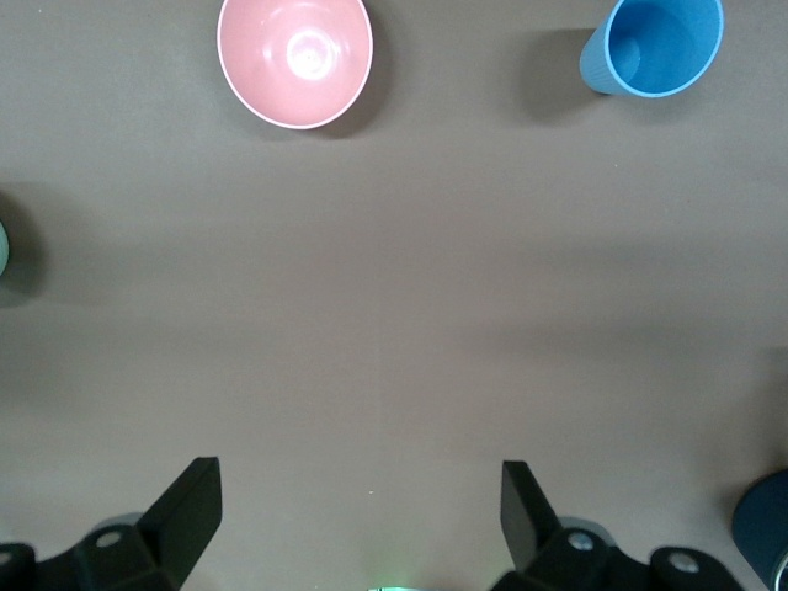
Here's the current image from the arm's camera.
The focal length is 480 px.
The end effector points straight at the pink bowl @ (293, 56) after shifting 3 inches to the left and 10 inches up.
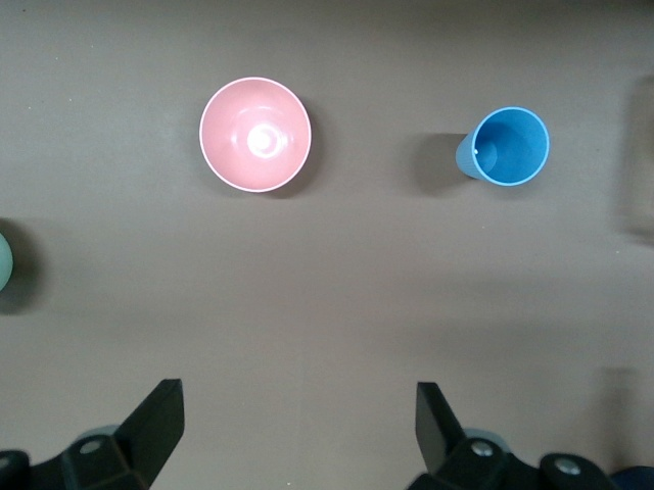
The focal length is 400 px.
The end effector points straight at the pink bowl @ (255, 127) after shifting 3 inches to the left and 7 inches up.
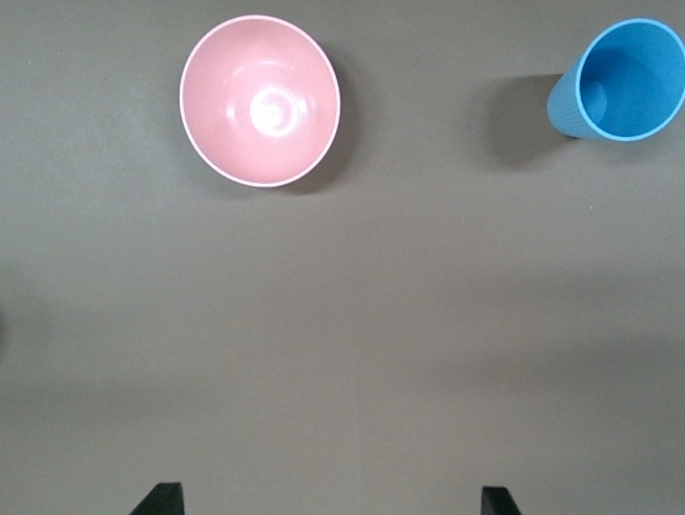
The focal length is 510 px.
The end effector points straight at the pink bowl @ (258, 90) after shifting 4 inches to the left and 9 inches up.
